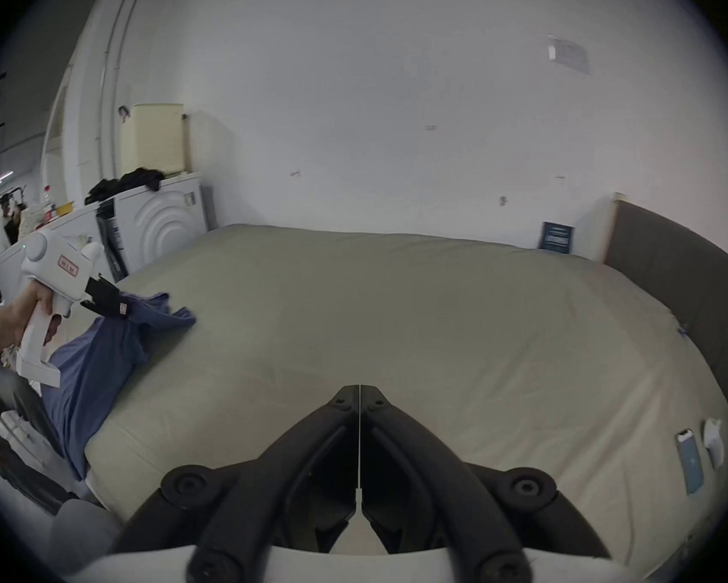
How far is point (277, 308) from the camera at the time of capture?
20.00 inches

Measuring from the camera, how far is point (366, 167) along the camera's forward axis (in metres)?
0.99

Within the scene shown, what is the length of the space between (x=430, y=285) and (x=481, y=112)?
0.80m

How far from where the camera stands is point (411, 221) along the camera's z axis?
1054 millimetres

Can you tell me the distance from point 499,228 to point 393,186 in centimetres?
51.6

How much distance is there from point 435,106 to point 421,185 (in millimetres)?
358

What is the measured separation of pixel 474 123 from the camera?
2.542 ft

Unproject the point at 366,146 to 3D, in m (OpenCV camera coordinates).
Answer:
(0.011, -0.633, 0.941)

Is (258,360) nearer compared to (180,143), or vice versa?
(258,360)

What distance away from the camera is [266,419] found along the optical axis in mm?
281

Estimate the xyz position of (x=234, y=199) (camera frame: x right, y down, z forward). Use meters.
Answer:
(-0.766, -0.536, 1.234)

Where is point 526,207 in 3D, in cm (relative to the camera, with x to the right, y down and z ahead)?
(72.2, -36.4, 87.8)

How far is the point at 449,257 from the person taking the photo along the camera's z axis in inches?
29.87

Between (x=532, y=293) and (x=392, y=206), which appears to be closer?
(x=532, y=293)

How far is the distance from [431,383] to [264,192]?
4.069ft

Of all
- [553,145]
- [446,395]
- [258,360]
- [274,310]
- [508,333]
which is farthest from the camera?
[553,145]

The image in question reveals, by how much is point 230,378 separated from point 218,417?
0.242 feet

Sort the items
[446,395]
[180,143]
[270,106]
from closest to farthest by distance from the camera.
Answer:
[446,395] → [270,106] → [180,143]

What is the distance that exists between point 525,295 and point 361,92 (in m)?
1.01

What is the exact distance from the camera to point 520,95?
25.36 inches

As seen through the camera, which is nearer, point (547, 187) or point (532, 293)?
point (532, 293)

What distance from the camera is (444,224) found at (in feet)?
3.34

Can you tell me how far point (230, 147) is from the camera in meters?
1.08
